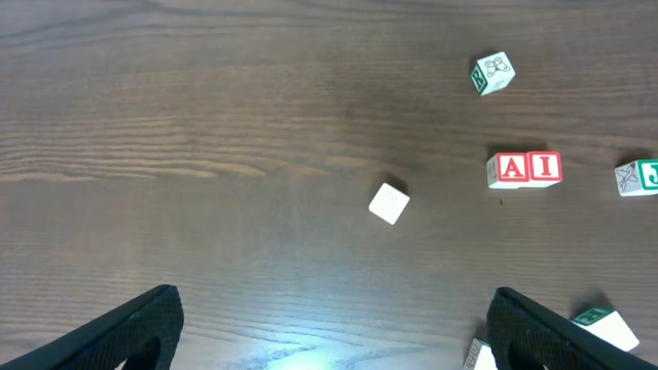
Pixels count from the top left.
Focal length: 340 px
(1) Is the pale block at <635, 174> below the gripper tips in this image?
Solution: No.
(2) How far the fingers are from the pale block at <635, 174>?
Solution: Approximately 36.8 centimeters.
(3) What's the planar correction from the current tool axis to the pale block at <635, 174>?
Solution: Right by 29.1 centimeters, down by 5.7 centimeters.
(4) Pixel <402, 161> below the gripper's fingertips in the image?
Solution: No.
